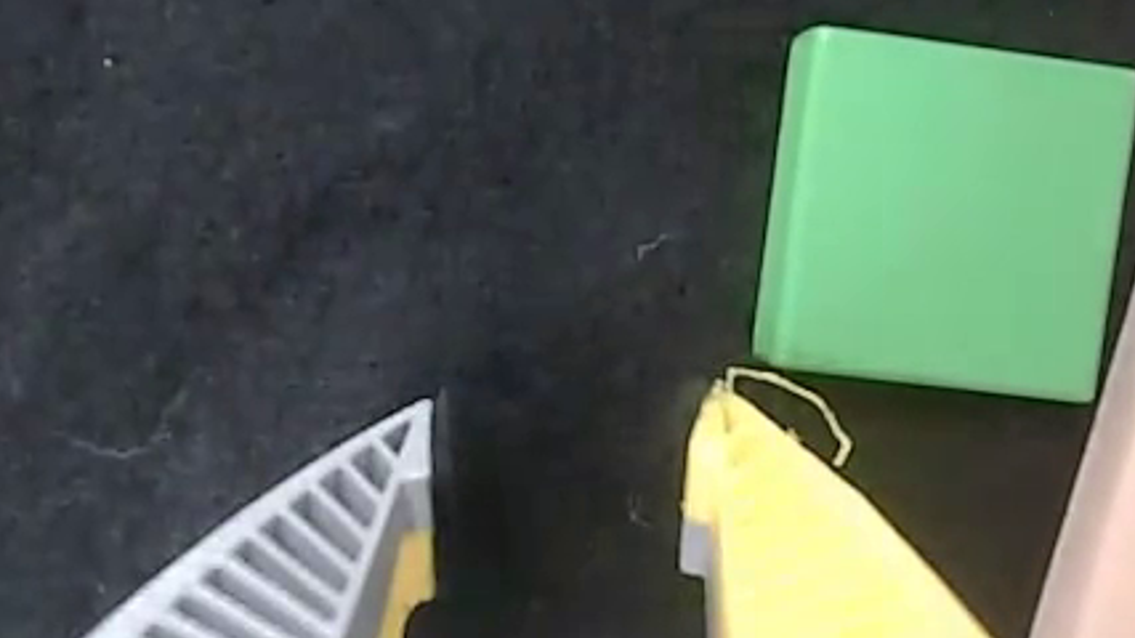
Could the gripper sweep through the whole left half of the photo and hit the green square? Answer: No
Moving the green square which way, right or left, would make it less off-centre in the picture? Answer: Left
